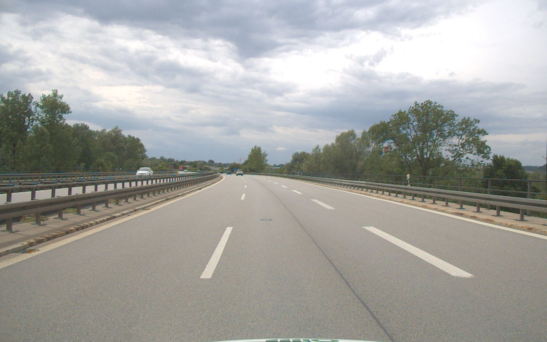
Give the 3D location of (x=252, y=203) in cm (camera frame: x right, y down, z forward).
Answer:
(-118, 153, 2117)

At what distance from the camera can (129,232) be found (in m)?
11.3

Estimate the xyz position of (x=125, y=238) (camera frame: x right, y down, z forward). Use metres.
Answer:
(-3.37, 1.48, 10.19)

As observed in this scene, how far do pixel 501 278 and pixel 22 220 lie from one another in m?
10.7

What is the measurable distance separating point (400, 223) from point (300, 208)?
18.6 feet

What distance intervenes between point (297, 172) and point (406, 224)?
2278 inches

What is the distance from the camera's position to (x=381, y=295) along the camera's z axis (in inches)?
216

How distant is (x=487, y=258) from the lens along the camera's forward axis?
7799 mm

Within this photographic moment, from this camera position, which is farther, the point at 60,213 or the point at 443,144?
the point at 443,144

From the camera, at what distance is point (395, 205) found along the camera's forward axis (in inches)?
749

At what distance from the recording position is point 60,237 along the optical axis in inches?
407

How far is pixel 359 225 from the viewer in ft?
40.8

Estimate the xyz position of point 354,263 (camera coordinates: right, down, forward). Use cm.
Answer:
(124, 148, 750)

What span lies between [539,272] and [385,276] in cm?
231

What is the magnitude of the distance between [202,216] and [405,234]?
689 centimetres

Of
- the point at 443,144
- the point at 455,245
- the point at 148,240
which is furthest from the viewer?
the point at 443,144

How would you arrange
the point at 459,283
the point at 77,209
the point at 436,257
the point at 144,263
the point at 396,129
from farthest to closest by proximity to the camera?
the point at 396,129, the point at 77,209, the point at 436,257, the point at 144,263, the point at 459,283

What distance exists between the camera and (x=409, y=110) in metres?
67.2

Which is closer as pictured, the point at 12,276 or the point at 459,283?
the point at 459,283

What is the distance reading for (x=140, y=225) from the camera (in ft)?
41.2

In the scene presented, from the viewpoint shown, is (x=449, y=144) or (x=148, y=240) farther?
(x=449, y=144)

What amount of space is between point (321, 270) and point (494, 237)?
17.3ft

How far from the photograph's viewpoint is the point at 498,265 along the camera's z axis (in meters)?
7.19
